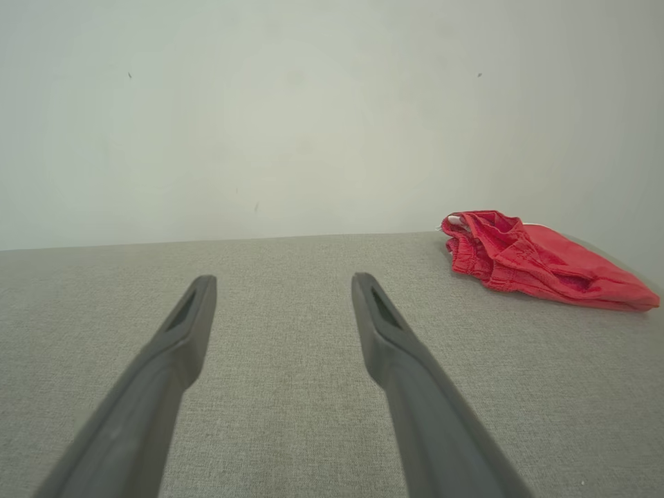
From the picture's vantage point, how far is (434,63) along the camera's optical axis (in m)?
0.568

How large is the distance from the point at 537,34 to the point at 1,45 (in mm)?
878

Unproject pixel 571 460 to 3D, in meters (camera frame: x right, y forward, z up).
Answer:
(0.142, 0.199, -0.126)

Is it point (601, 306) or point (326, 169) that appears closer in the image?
point (601, 306)

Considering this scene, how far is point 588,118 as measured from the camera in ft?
1.980

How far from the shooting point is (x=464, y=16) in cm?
54.6

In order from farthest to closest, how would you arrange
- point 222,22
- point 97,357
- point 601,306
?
point 222,22 → point 601,306 → point 97,357

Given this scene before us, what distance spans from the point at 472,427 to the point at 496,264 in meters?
0.299

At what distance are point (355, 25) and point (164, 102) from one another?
13.23 inches

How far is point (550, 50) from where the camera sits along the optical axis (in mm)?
566

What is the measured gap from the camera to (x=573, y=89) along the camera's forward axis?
587 millimetres

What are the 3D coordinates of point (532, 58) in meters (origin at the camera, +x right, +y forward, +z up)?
(0.310, 0.569, 0.296)

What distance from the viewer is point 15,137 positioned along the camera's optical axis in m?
0.577

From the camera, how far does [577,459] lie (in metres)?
0.200

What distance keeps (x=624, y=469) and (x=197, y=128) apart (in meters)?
0.660

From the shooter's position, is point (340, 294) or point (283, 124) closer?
point (340, 294)

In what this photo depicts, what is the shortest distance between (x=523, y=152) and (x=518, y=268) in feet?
1.252

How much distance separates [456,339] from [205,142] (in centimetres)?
52.4

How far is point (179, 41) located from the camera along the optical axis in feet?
1.771

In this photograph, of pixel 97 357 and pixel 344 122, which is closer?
pixel 97 357

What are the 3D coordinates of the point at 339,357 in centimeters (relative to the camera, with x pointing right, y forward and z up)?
(0.6, 26.7, -8.7)

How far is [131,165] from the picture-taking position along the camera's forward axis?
1.989ft

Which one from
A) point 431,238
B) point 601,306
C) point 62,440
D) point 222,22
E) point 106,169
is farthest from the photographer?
point 106,169
